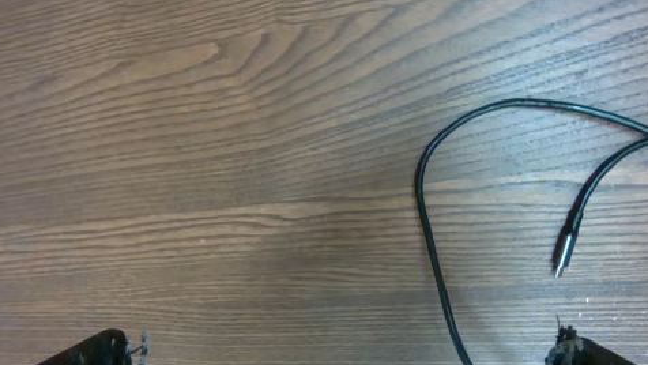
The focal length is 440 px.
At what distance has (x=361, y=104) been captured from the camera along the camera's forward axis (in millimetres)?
305

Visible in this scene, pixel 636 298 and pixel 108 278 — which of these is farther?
pixel 108 278

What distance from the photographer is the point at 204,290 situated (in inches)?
13.63

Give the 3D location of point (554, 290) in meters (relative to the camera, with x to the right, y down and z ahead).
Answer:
(0.150, 0.070, 0.275)

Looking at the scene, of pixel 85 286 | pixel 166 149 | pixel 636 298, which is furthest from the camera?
pixel 85 286

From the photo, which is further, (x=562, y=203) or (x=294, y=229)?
(x=294, y=229)

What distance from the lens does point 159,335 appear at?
36.0 centimetres

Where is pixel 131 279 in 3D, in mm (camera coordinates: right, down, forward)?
(-156, 79, 364)

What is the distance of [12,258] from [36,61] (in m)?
0.17

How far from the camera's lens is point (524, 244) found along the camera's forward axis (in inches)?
11.00

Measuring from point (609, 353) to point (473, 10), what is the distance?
0.829ft

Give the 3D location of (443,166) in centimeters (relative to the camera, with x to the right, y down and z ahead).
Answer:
(8.0, -1.0, 29.2)

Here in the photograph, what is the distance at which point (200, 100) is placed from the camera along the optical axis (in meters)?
0.34

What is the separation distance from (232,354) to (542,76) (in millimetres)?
298

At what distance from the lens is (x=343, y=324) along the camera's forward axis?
31.6 cm

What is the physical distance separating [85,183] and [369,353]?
0.869ft

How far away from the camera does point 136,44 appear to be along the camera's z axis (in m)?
0.35

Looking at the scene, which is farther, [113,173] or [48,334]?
[48,334]

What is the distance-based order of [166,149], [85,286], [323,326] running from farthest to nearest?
[85,286] > [166,149] > [323,326]

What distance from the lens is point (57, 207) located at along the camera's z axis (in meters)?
0.38

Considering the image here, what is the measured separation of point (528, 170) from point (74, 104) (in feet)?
1.15

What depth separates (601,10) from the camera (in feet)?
0.86

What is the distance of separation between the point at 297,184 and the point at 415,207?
0.282 feet
